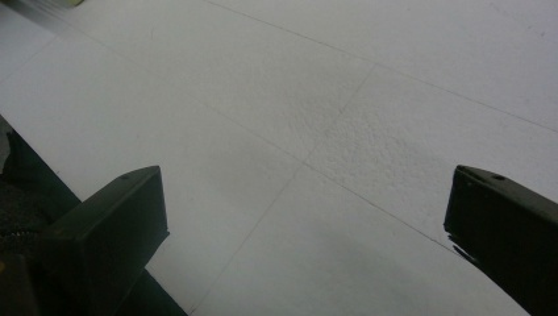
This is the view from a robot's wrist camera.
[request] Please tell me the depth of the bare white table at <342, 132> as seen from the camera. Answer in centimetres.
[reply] Roughly 18.7 cm from the viewpoint.
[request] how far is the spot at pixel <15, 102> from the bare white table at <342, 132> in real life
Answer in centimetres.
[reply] My estimate is 29.7 cm.
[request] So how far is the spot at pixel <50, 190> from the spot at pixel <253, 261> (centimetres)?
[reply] It's about 16.8 cm.
